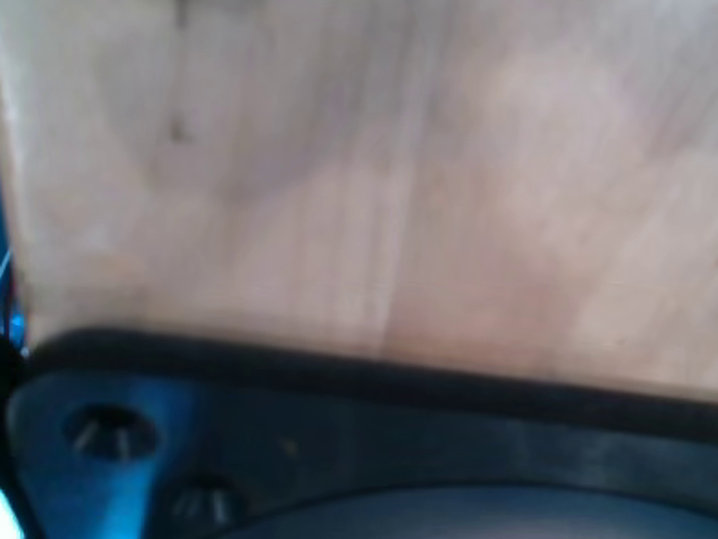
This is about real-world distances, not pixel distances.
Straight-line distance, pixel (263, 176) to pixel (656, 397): 5.7 centimetres.
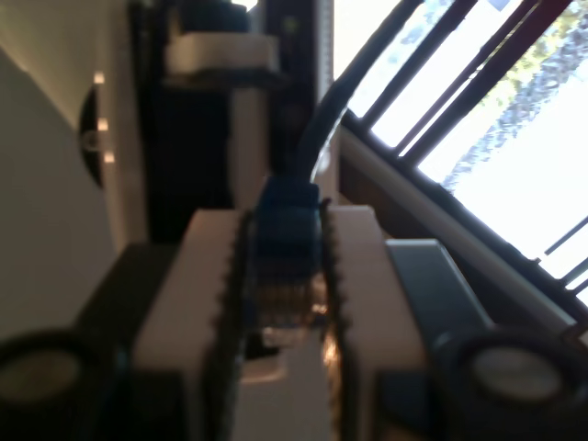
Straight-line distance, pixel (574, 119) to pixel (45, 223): 209.8 centimetres.
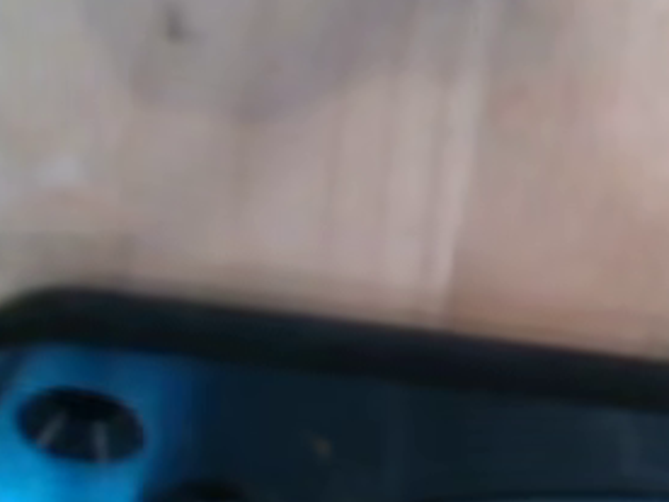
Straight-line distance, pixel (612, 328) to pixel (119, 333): 4.4 centimetres.
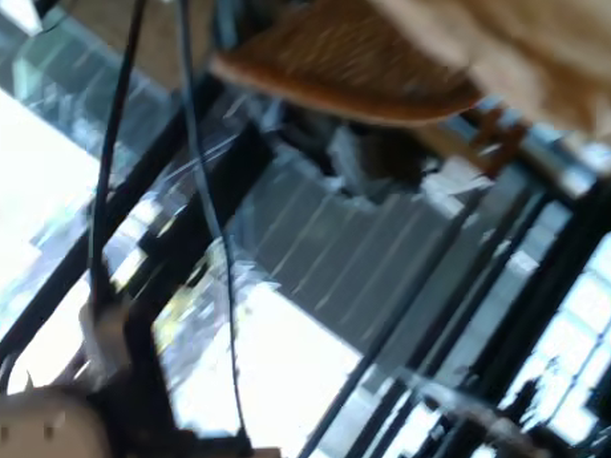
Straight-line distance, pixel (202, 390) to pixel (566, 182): 165.3 centimetres.
